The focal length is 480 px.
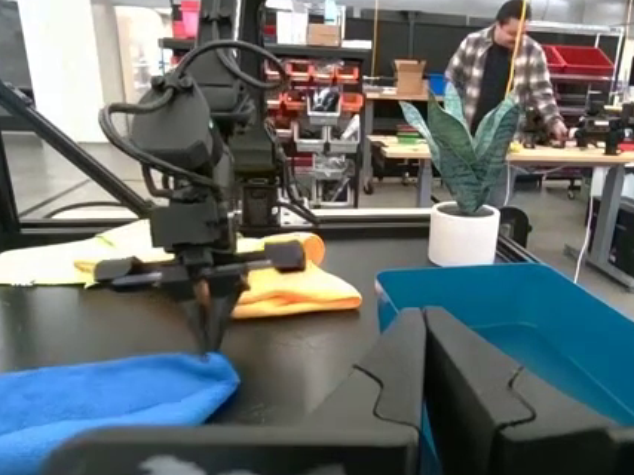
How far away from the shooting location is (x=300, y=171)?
7.472ft

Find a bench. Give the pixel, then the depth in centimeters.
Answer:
[579, 156], 221.5 centimeters

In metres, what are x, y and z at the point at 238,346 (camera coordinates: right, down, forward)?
(-0.071, 0.101, 0.456)

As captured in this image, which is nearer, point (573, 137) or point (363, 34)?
point (573, 137)

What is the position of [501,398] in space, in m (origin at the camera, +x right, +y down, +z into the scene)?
(0.025, 0.022, 0.061)

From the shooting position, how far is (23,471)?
299mm

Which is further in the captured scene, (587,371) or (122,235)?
(122,235)

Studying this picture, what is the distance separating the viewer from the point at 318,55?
2132 millimetres

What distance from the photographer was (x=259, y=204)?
74.9cm

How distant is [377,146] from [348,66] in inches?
17.27

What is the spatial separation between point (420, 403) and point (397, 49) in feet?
14.814

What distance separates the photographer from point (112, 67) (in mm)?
4944

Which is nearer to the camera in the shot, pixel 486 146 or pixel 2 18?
pixel 486 146

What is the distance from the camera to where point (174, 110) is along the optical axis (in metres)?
0.395

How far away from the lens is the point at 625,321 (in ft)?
1.194

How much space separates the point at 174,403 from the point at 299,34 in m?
2.411

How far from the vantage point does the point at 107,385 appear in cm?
39.3

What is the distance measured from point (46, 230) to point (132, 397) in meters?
0.465
